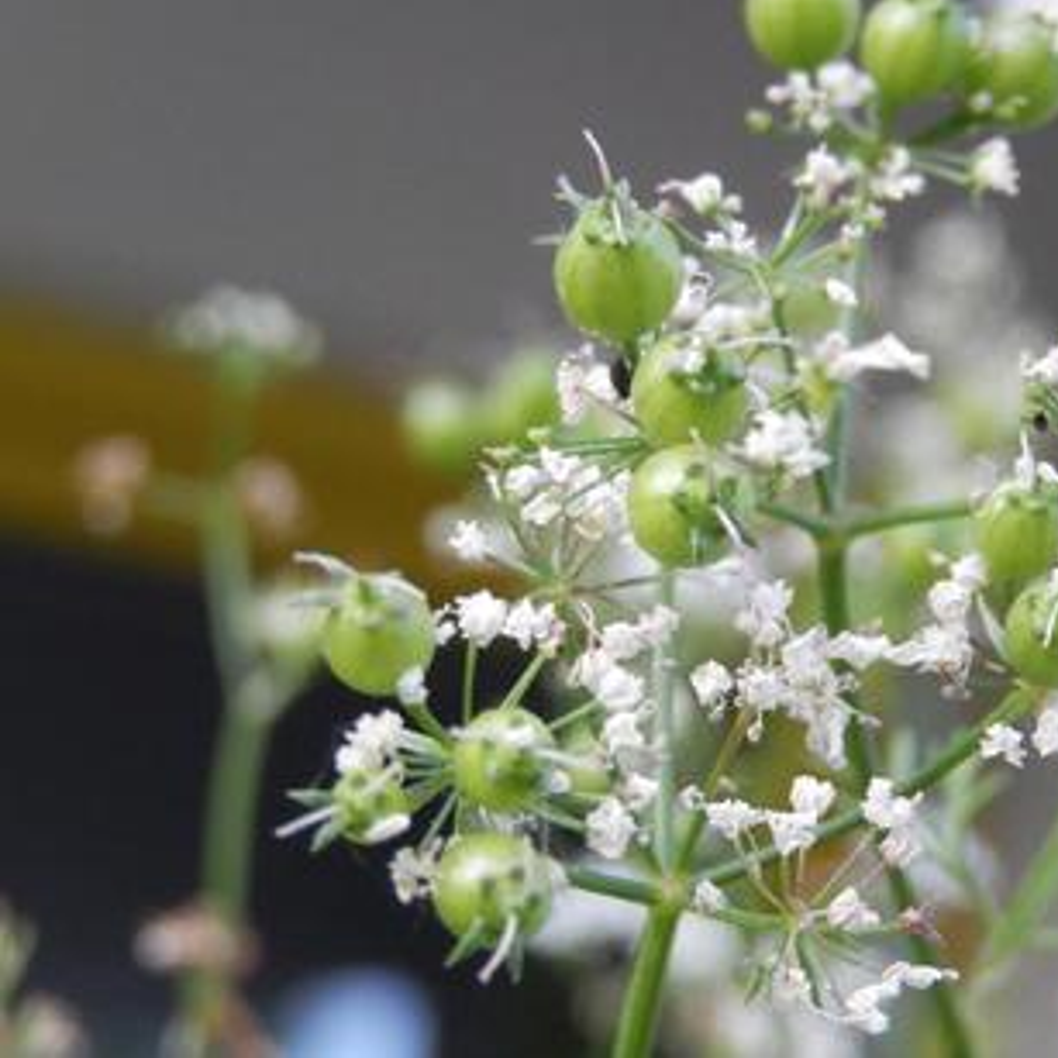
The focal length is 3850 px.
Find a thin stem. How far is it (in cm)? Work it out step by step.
Pixel: (904, 784)
Opposite edges: (701, 880), (1032, 704)
Span in pixels = sqrt((1032 - 701)^2 + (880 - 704)^2) = 375 px
Actual span ≈ 1.3 cm
Distance from the camera = focal length * actual span / span in pixels = 3850 * 1.3 / 375 = 13.3 cm
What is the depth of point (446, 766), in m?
0.133
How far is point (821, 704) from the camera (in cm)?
13.4
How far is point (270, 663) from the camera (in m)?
0.208
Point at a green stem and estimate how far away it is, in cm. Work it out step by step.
Pixel: (232, 708)
Opposite edges: (205, 1045), (232, 384)
Span in pixels = sqrt((232 - 205)^2 + (1045 - 384)^2) = 662 px
Actual span ≈ 3.5 cm
Distance from the camera = focal length * actual span / span in pixels = 3850 * 3.5 / 662 = 20.4 cm
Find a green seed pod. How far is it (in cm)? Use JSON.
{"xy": [618, 270], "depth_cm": 13.6}
